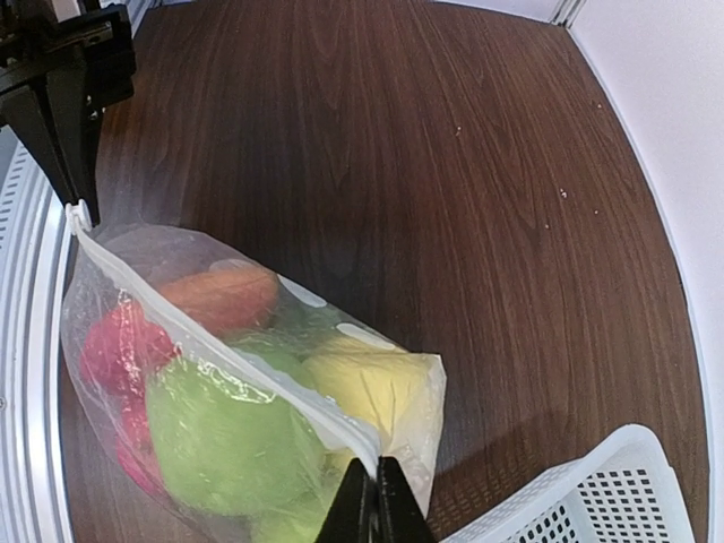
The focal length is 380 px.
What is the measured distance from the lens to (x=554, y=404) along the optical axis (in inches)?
12.29

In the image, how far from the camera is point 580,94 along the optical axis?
18.44 inches

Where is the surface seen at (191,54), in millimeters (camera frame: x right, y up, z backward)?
(-217, 265, -389)

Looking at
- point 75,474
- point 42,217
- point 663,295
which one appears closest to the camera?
point 75,474

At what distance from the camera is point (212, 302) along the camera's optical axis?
16.7 cm

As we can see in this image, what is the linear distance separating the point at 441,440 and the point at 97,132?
330 mm

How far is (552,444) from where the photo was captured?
30.0 centimetres

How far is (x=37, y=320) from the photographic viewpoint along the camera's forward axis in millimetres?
265

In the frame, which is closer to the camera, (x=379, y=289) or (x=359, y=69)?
(x=379, y=289)

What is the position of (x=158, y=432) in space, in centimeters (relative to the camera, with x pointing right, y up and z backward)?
(-8.5, -6.7, -13.1)

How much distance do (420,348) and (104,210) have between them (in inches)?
12.75

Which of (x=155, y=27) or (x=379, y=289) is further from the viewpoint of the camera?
(x=155, y=27)

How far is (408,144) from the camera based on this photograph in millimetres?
381

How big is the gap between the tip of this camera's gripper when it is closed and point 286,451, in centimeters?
5.1

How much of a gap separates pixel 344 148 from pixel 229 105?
138mm

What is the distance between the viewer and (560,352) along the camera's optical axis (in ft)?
1.083

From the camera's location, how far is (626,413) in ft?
1.044

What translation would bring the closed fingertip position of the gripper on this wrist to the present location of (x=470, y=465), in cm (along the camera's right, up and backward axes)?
(8.4, -11.0, -19.3)

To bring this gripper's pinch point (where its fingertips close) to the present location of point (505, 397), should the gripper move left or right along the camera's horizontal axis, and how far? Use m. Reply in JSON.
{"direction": "right", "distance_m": 0.119}

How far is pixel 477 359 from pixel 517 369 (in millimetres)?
41

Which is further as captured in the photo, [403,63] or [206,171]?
[403,63]

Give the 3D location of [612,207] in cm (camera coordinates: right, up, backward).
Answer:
(30.1, 7.6, -40.2)

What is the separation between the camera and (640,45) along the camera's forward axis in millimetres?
417

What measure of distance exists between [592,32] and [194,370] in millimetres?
760

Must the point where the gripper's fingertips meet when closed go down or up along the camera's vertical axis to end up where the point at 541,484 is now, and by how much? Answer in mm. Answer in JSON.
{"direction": "down", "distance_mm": 119}

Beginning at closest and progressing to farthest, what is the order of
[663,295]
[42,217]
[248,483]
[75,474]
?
[248,483] < [75,474] < [42,217] < [663,295]

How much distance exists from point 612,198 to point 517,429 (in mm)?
307
